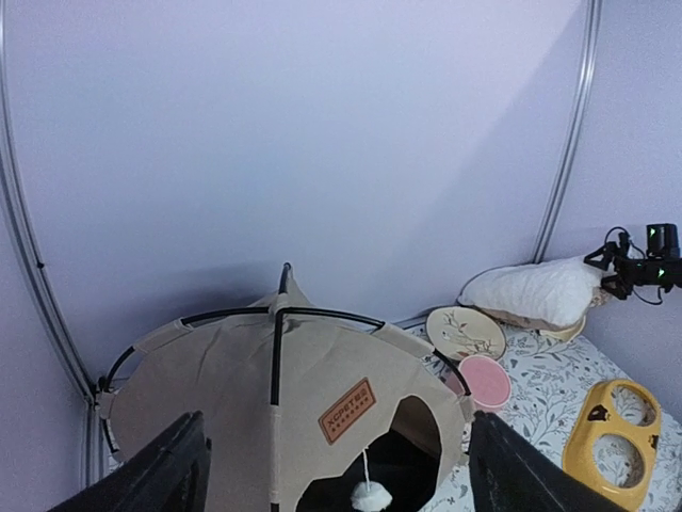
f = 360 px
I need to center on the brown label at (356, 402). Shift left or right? right
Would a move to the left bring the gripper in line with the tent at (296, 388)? Yes.
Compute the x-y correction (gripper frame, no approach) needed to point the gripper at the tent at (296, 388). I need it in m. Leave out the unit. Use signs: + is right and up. (-0.033, -0.127)
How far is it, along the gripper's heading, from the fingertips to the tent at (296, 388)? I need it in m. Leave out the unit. 0.136
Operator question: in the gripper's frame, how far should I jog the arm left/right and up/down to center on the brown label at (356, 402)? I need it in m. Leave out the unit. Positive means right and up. (0.016, -0.166)
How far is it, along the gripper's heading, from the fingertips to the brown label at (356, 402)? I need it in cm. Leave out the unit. 15.6
